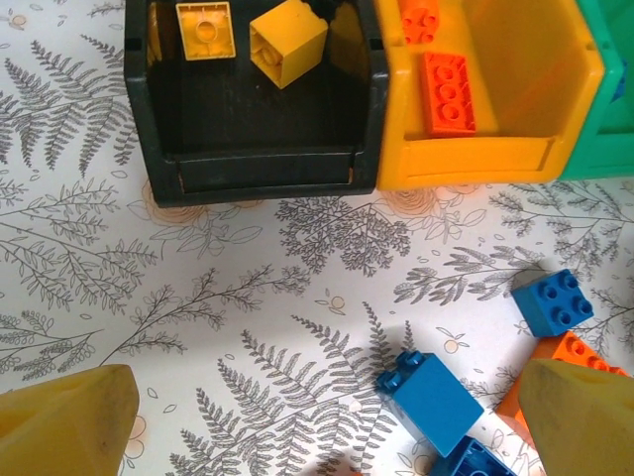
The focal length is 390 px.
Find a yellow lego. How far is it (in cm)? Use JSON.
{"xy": [287, 35], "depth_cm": 23.5}
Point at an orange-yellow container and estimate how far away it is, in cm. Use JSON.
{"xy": [529, 50], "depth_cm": 24.3}
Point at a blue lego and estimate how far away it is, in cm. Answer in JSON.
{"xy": [430, 402], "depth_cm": 18.9}
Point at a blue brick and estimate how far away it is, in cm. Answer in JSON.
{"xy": [470, 458], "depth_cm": 19.9}
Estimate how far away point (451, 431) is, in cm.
18.7
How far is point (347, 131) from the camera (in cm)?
23.0
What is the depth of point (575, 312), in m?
0.229
